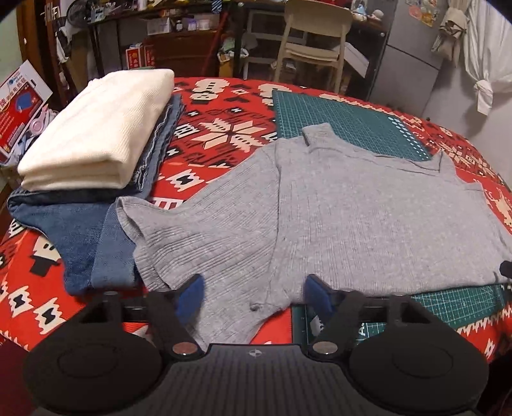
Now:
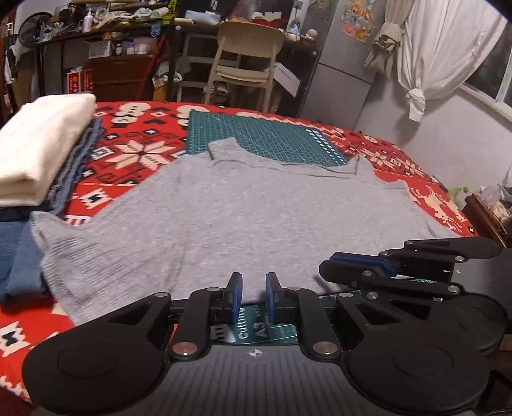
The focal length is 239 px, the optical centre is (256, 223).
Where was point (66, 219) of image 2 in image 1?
[154, 202]
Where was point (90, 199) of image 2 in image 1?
[179, 180]
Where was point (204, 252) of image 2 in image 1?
[311, 246]
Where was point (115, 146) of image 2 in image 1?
[199, 123]
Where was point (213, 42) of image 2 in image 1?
[279, 19]
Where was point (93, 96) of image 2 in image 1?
[171, 71]
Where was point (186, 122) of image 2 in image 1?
[271, 102]
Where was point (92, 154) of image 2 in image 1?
[175, 132]
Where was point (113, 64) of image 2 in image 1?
[174, 40]
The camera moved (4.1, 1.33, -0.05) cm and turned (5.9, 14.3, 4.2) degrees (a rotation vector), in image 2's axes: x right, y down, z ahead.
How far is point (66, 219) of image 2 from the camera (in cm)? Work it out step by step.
Match in image 1: (154, 202)
Lens distortion: too large to triangulate
Depth ≈ 18.3 cm
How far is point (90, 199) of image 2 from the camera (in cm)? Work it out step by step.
Match in image 1: (179, 180)
Lens distortion: too large to triangulate
Depth ≈ 21.0 cm
